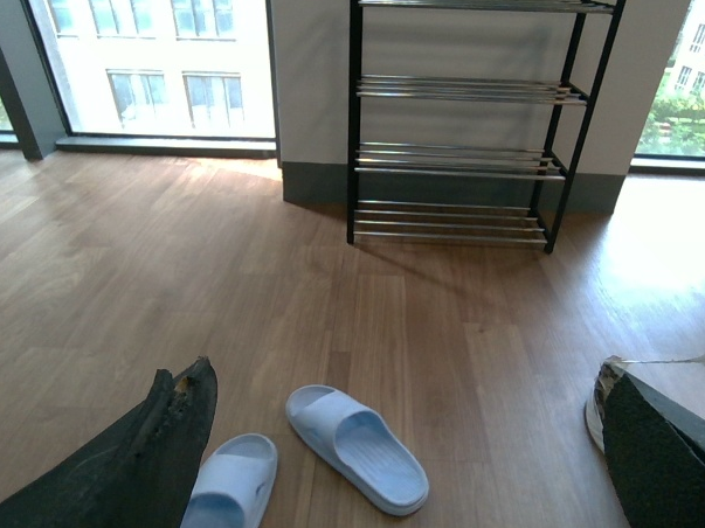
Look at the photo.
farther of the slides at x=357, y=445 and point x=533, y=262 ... point x=533, y=262
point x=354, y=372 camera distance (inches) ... 31
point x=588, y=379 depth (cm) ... 76
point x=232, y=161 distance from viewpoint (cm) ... 166
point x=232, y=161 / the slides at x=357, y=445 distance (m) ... 1.27
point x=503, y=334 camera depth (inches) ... 34
